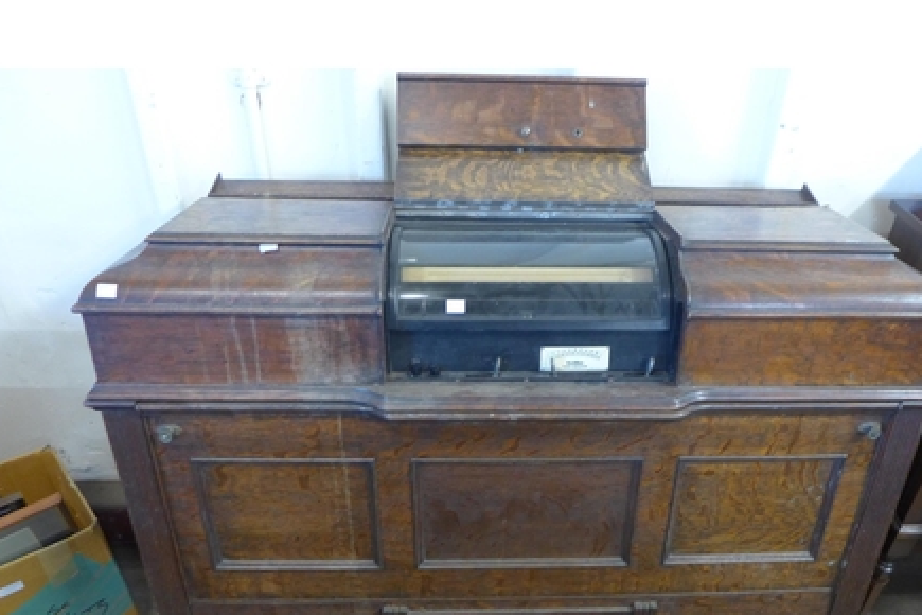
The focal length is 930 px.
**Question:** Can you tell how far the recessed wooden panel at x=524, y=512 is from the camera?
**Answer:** About 121.1 centimetres.

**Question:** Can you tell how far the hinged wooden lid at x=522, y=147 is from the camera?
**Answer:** About 124.8 centimetres.

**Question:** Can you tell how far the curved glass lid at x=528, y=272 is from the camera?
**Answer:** About 110.6 centimetres.

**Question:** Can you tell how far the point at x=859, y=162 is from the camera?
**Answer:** About 143.9 centimetres.

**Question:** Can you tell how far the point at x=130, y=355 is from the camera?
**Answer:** About 106.9 centimetres.

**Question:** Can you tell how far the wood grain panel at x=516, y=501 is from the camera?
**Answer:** About 120.1 centimetres.

